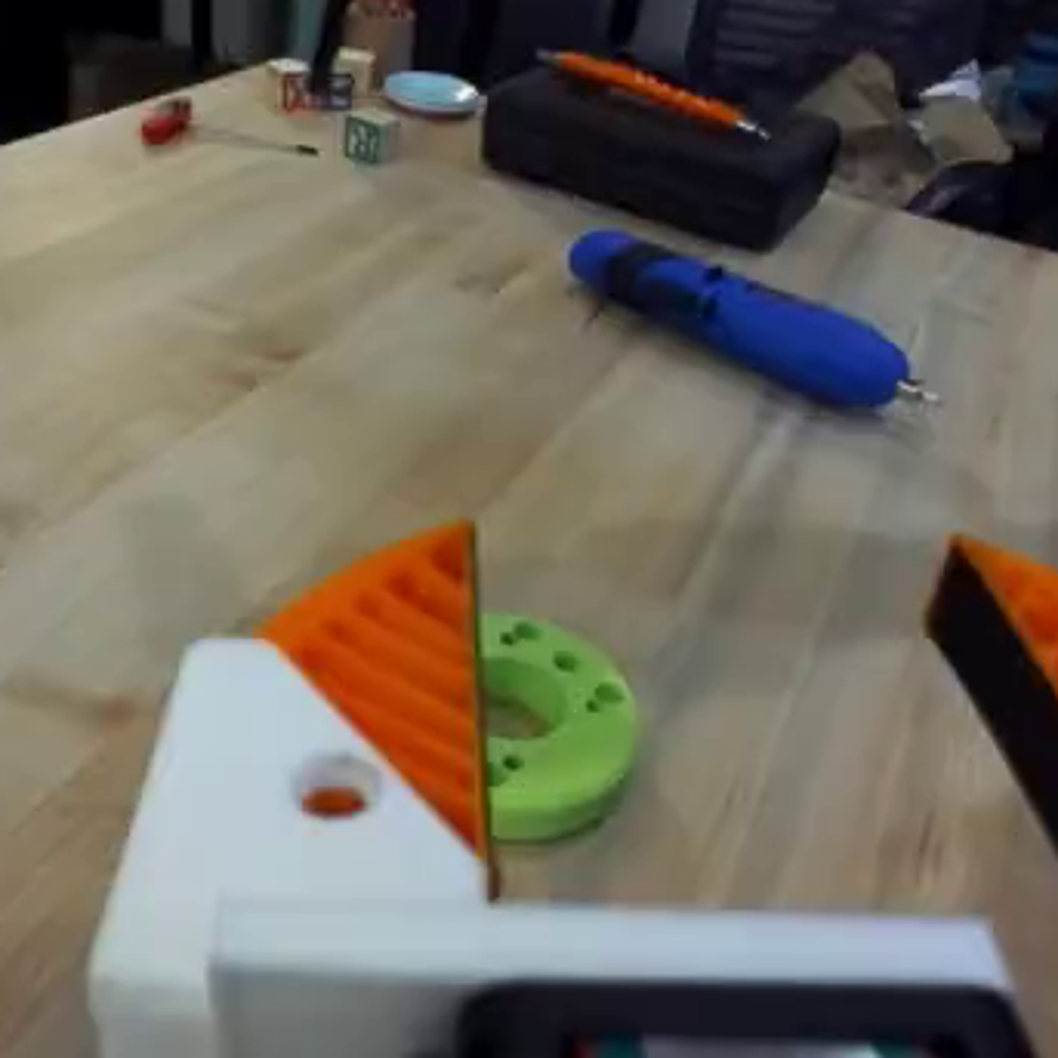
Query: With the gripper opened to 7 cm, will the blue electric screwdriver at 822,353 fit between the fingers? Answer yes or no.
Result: yes
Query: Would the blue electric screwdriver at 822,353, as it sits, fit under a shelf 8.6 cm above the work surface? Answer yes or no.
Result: yes
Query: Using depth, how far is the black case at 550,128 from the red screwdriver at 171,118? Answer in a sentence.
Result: The black case at 550,128 and the red screwdriver at 171,118 sit about 27.3 cm from each other.
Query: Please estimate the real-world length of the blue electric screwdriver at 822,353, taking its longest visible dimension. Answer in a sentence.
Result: The longest visible dimension of the blue electric screwdriver at 822,353 is 21.3 cm.
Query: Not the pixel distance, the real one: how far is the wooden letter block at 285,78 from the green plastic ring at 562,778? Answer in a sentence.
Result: The distance separating the wooden letter block at 285,78 and the green plastic ring at 562,778 is roughly 70.7 cm.
